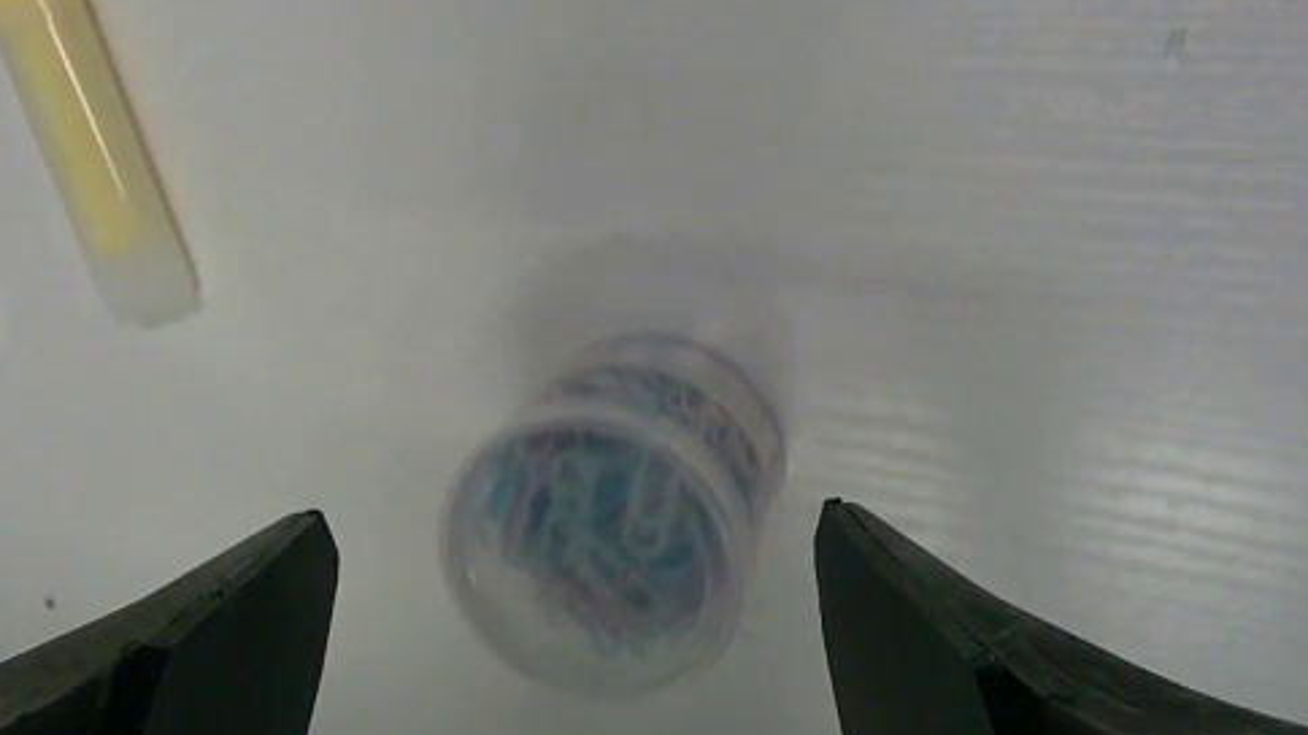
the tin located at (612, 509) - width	2 in
